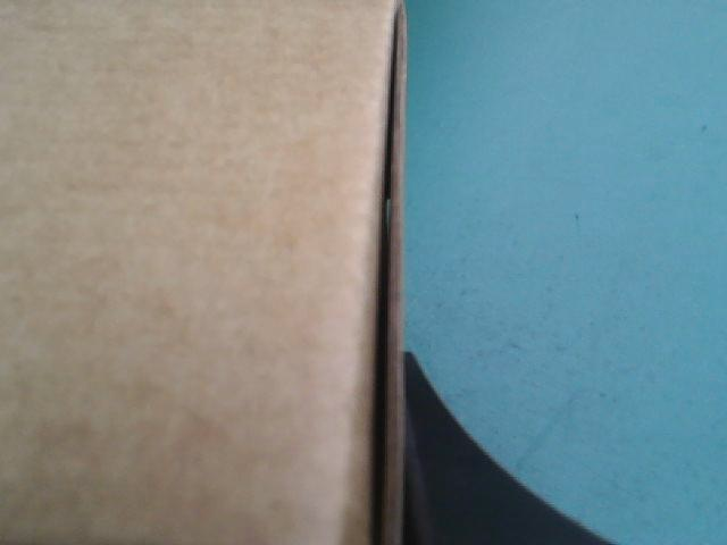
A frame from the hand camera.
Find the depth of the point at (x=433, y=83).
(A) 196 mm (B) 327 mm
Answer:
(B) 327 mm
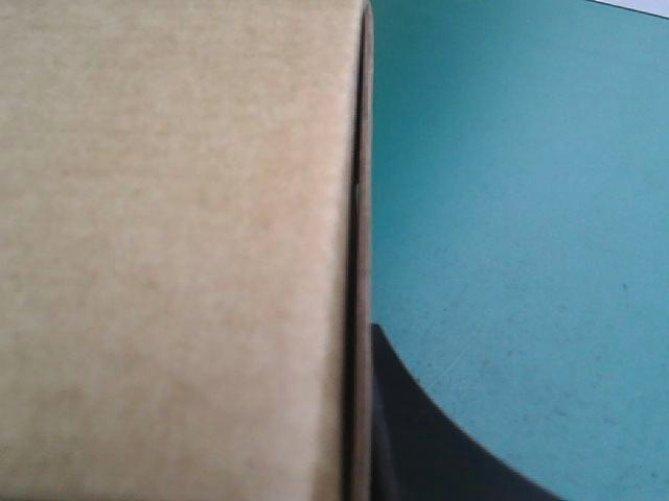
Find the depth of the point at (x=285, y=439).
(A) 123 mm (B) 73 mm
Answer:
(B) 73 mm
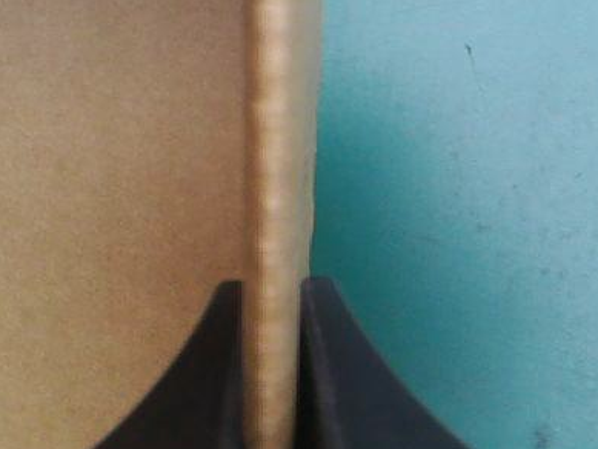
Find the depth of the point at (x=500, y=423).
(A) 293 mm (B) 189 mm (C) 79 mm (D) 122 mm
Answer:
(A) 293 mm
